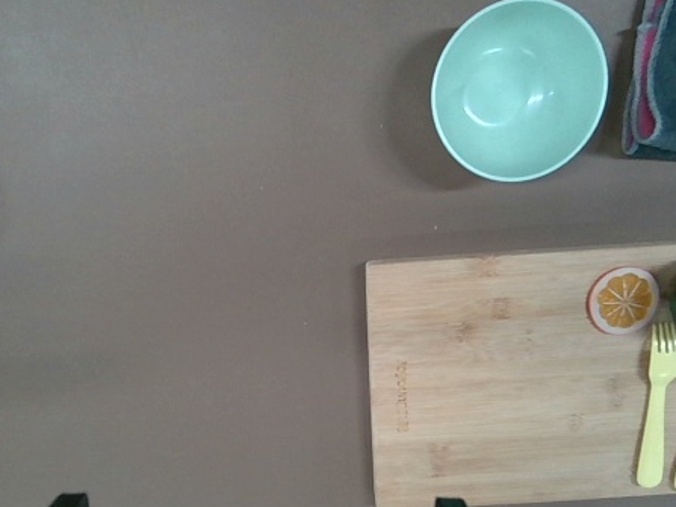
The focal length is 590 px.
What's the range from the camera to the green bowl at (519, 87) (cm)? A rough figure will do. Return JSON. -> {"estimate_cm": 46}
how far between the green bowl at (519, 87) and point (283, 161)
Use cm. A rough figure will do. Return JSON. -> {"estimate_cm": 19}
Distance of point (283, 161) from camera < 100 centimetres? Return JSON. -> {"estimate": true}
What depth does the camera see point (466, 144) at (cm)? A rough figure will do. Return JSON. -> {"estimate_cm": 45}
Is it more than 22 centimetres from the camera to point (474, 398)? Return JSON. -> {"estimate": true}
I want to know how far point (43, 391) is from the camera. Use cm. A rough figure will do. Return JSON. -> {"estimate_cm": 51}
